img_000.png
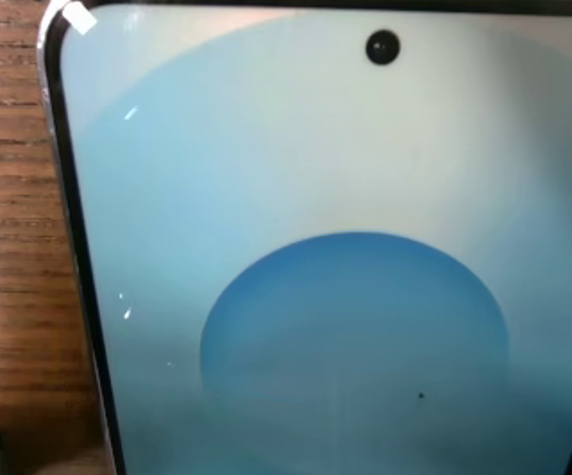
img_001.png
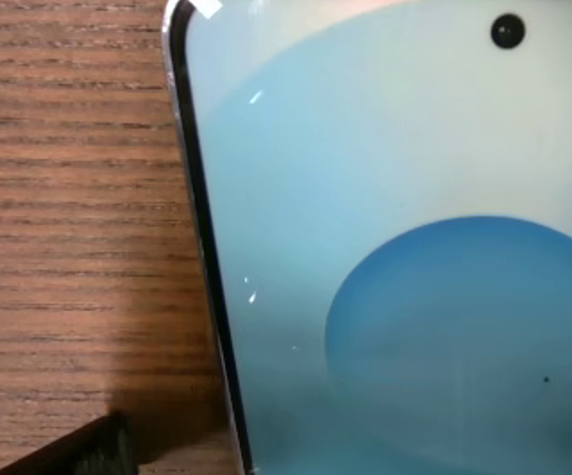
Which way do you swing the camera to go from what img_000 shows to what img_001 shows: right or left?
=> Left.
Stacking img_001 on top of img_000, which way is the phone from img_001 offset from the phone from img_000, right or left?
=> Right.
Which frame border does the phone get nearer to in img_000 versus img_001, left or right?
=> Left.
